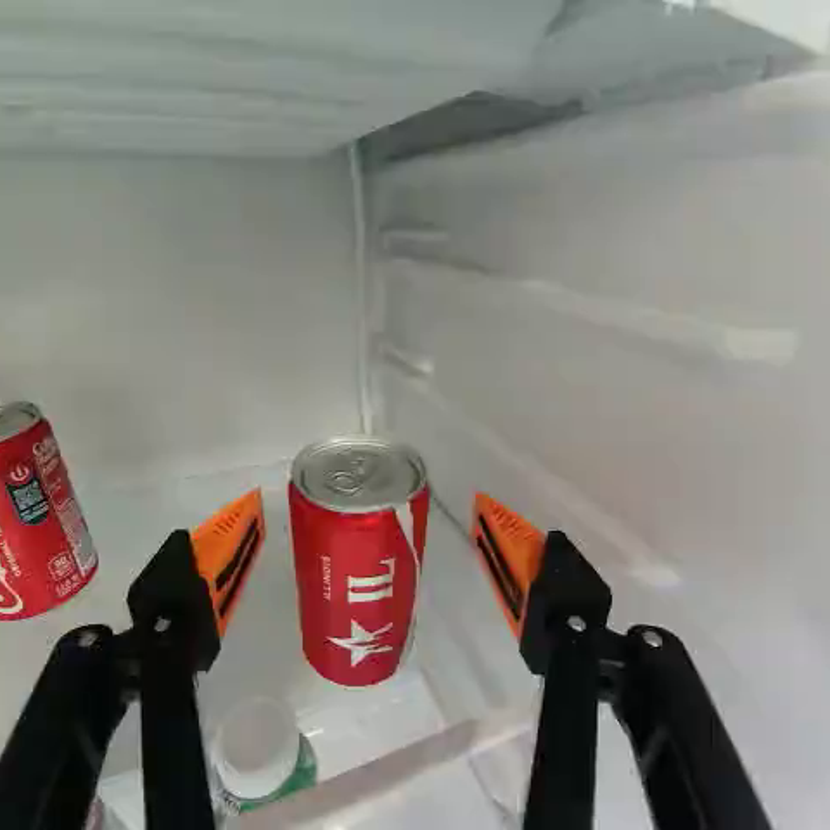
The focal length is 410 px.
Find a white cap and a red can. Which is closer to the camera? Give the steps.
White cap: at (258, 749), depth ≈ 19.3 cm
Red can: at (357, 580), depth ≈ 15.5 cm
Compare the depths: 15.5 < 19.3
Closer: red can
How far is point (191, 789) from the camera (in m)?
0.081
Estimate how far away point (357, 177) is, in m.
0.324
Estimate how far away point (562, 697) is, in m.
0.098
